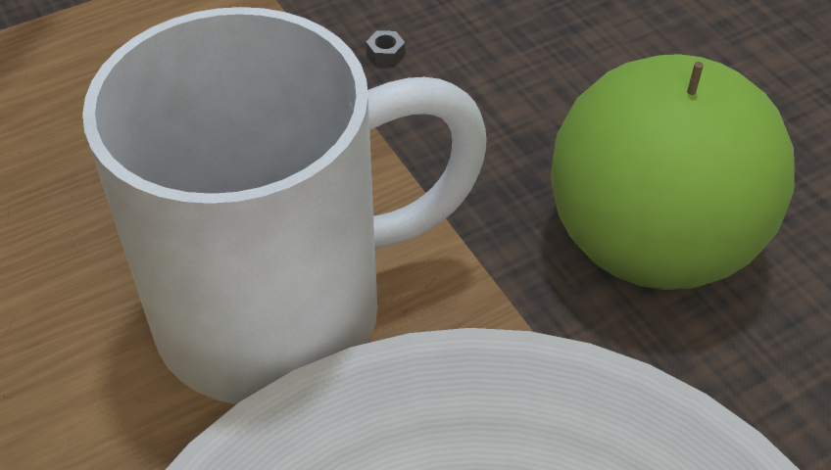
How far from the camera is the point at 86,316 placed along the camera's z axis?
0.34 m

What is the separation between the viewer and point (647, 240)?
0.30 metres

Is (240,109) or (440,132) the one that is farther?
(440,132)

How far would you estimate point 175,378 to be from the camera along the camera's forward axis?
12.67 inches

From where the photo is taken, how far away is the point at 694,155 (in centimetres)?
29.5

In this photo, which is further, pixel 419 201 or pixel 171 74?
pixel 419 201

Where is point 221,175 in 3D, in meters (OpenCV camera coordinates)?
(-0.060, -0.018, 0.335)

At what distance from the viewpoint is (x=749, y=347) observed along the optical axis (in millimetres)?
330

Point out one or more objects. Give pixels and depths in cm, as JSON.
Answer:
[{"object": "nut", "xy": [385, 48], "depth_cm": 41.7}]

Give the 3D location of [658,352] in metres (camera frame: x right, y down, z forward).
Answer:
(0.074, 0.036, 0.328)

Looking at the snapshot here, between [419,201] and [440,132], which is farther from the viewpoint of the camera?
[440,132]

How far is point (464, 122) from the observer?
300 mm

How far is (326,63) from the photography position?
0.950 ft

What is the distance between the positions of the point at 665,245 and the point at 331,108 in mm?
102

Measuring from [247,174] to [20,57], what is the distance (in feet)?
0.44

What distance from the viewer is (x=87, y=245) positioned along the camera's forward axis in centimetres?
35.4

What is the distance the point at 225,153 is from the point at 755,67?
0.684 ft

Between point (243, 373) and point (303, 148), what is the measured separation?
0.07 metres
